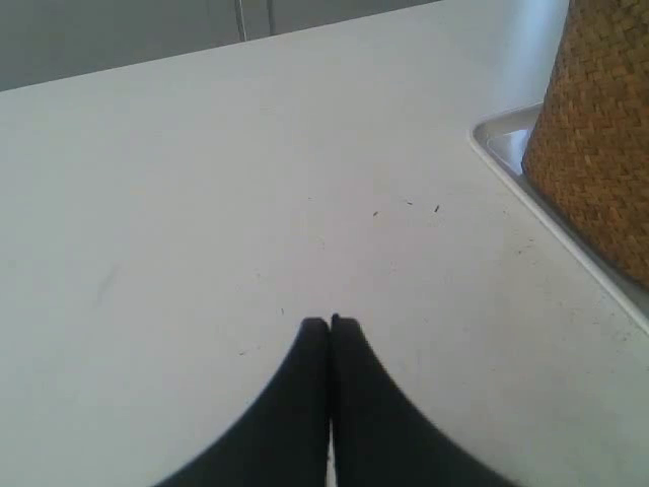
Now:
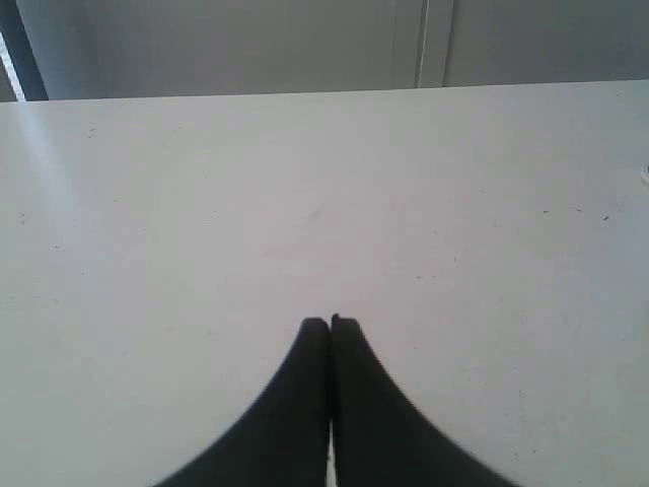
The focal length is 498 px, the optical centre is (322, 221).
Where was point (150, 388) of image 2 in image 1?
out of view
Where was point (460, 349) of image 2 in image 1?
hidden
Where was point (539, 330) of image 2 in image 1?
hidden
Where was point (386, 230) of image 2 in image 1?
[204, 286]
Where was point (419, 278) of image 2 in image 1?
[245, 355]
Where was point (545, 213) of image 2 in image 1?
[376, 216]
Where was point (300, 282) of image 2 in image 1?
[98, 405]
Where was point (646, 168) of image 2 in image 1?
[473, 129]
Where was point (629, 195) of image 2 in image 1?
[458, 170]
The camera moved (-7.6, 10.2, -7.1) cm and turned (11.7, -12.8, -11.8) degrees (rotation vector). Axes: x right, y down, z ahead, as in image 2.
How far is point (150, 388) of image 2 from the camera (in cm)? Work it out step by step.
In image 1: out of view, so can't triangulate
Depth by eye ≈ 28.9 cm
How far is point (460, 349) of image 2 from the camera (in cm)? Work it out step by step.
In image 1: hidden, so can't triangulate
Depth by eye ≈ 31.5 cm
